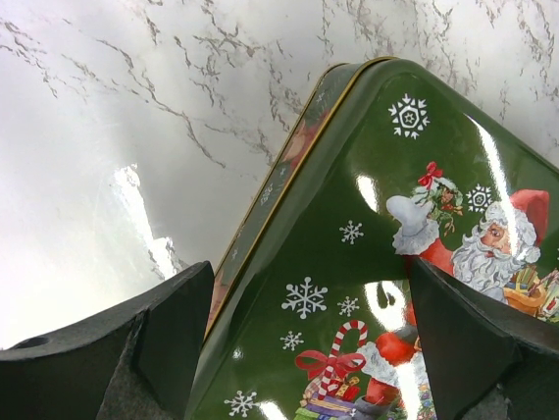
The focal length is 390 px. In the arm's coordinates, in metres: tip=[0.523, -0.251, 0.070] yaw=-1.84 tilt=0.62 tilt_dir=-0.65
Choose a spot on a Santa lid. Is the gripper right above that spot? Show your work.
Santa lid: at (533, 202)
Going straight down, the gripper lands at: (309, 267)
Offset right in the image: about 0.091 m
Offset up in the image: about 0.022 m
Image right, in the arm's axes = (cos(yaw), sin(yaw)) = (cos(-1.84), sin(-1.84)) = (-0.266, -0.964)
Image up, in the arm's axes = (-sin(yaw), cos(yaw)) = (0.964, -0.266)
Move = offset right * image right + offset up * image up = 0.091 * (-0.266, -0.964) + 0.022 * (0.964, -0.266) = (-0.003, -0.094) m
Goal = tip + move = (0.523, -0.251) + (-0.003, -0.094) = (0.520, -0.345) m
Distance to move = sqrt((-0.003)^2 + (-0.094)^2) = 0.094 m
Lined up (within 0.02 m)? 0.094 >= 0.02, so no
